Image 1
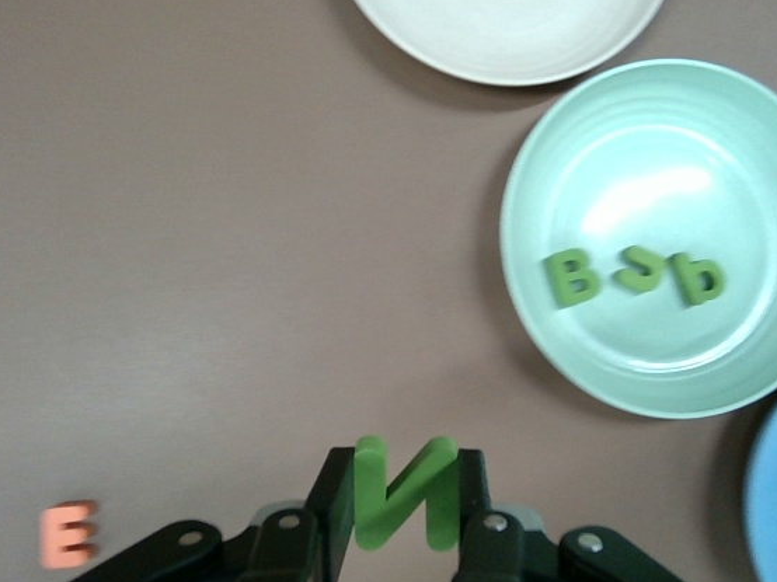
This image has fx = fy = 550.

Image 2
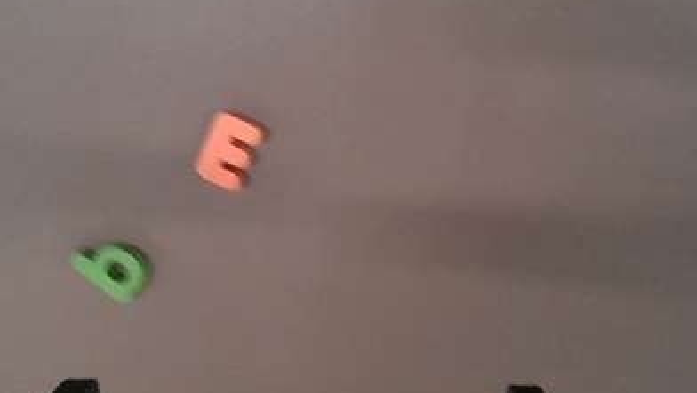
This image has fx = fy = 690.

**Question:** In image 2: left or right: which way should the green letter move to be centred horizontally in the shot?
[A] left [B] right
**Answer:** B

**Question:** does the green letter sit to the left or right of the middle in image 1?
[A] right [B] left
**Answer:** A

